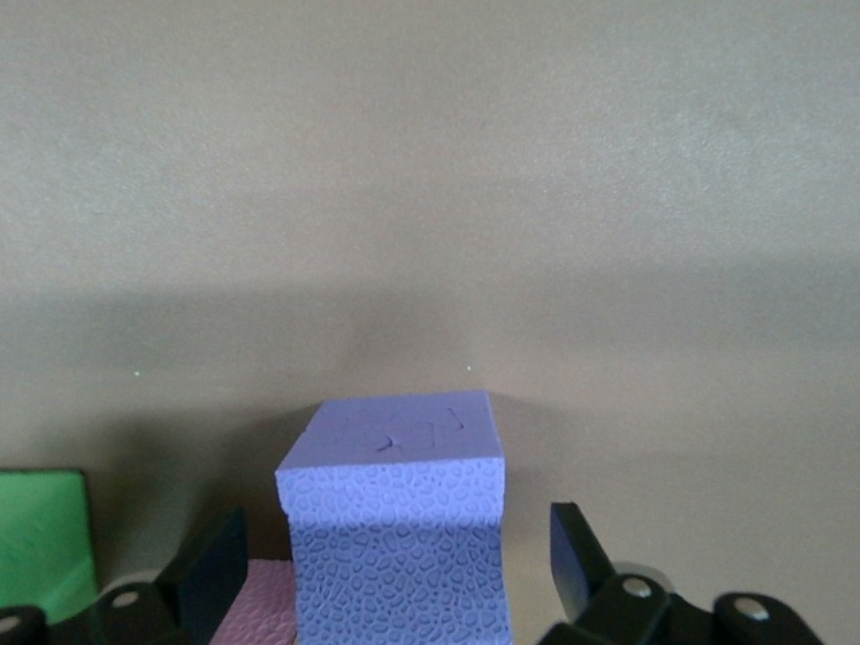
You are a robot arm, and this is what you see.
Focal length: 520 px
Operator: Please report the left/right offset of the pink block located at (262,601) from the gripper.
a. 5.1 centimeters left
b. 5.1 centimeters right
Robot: a.
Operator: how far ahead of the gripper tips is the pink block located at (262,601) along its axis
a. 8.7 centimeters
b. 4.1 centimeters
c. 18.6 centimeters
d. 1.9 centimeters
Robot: d.
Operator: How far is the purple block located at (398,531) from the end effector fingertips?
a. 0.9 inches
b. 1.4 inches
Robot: b.
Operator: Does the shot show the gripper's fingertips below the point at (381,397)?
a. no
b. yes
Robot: b.
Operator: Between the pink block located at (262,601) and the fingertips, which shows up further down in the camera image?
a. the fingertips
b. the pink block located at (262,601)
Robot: b.
